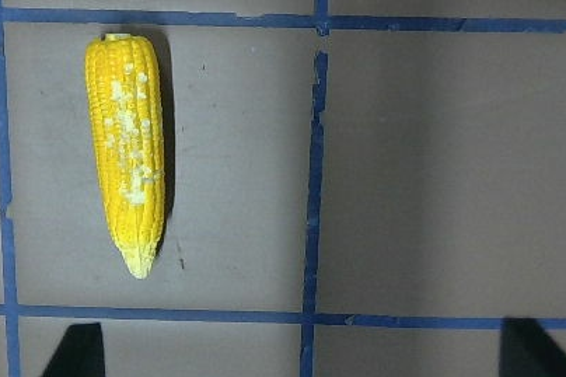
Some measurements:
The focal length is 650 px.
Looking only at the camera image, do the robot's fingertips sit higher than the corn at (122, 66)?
No.

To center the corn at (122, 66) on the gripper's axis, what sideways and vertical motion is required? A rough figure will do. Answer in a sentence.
Centering the claw on the corn means moving it 10cm left and 5cm up.

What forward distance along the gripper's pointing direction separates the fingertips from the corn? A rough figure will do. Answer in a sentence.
The forward distance from the fingertips along the tool axis to the corn is 28cm.

